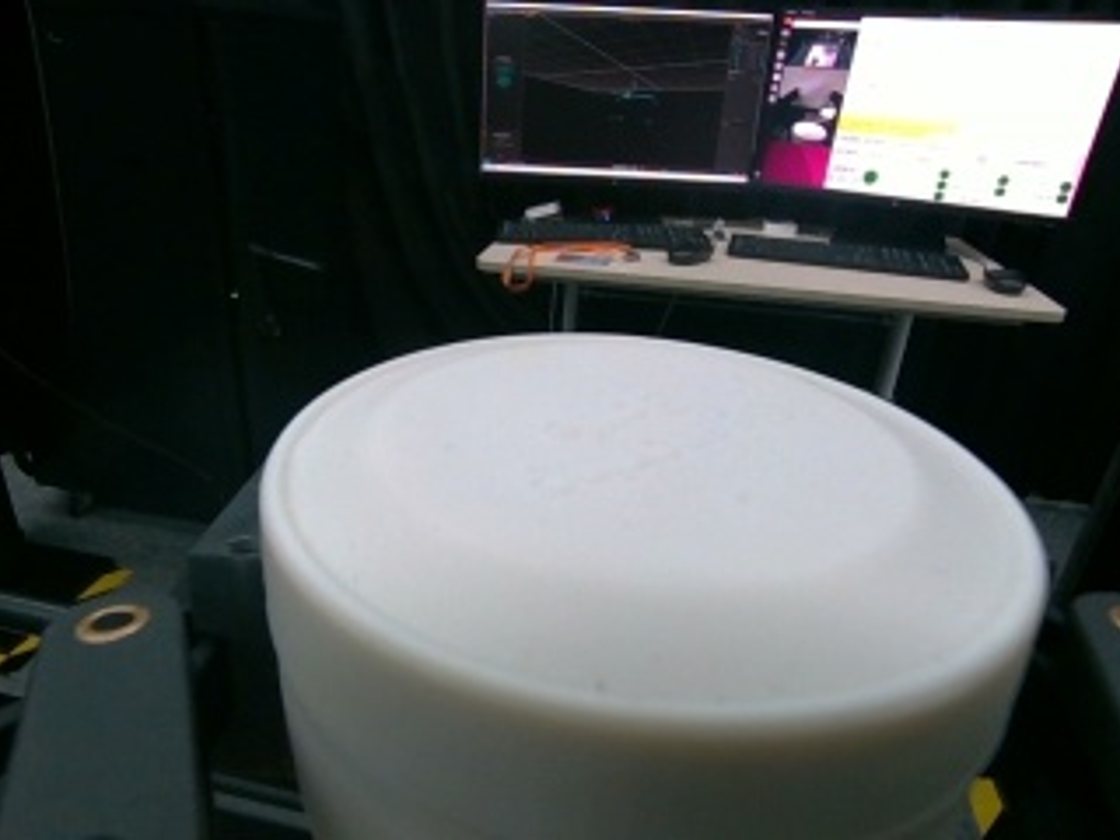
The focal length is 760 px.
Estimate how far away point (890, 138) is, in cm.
149.1
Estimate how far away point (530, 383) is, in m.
0.09
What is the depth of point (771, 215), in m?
1.65
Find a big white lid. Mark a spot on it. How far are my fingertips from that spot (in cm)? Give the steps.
Where the fingertips would meet: at (573, 479), depth ≈ 11.2 cm
Big white lid: at (649, 526), depth ≈ 7.1 cm
Forward = object depth - fingertip depth = 7.1 - 11.2 = -4.1 cm
Right of the fingertips ≈ 0.4 cm
Down from the fingertips ≈ 0.2 cm
Distance = sqrt(forward^2 + right^2 + down^2) = sqrt((-4.1)^2 + 0.4^2 + 0.2^2) = 4.1 cm
